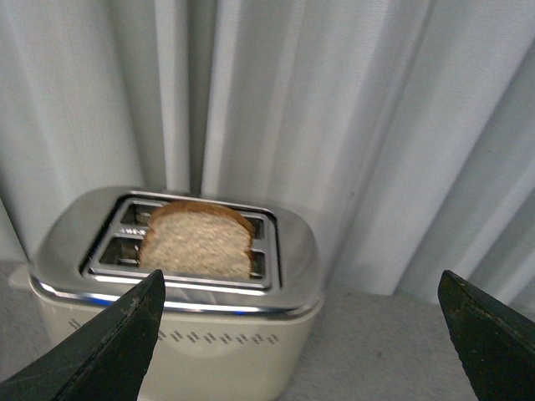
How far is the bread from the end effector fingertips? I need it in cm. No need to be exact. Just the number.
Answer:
20
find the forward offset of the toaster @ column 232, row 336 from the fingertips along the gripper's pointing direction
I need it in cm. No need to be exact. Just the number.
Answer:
11
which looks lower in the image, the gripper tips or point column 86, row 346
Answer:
point column 86, row 346
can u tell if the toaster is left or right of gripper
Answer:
left
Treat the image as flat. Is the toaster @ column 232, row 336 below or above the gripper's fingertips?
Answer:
below
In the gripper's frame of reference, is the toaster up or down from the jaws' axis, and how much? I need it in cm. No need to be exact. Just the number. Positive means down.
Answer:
16
